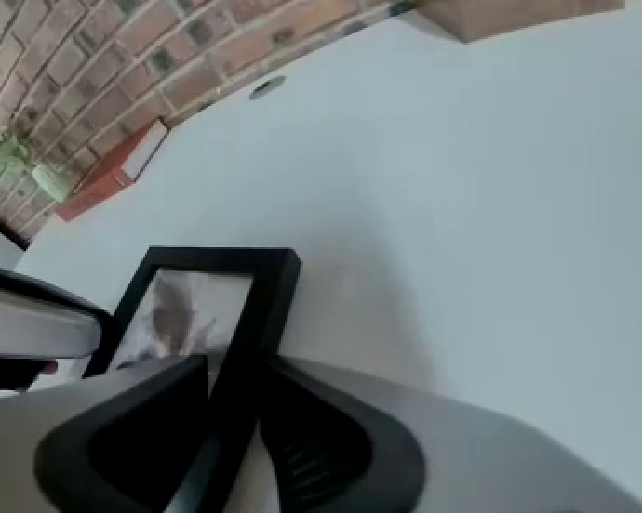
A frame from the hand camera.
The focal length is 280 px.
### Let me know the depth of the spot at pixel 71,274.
27.3 cm or so.

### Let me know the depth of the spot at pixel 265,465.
10.9 cm or so.

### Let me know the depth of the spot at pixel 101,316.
14.2 cm or so.

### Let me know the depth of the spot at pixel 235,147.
27.4 cm or so.

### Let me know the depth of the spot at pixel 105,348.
14.4 cm or so.

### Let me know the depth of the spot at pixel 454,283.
12.0 cm or so.

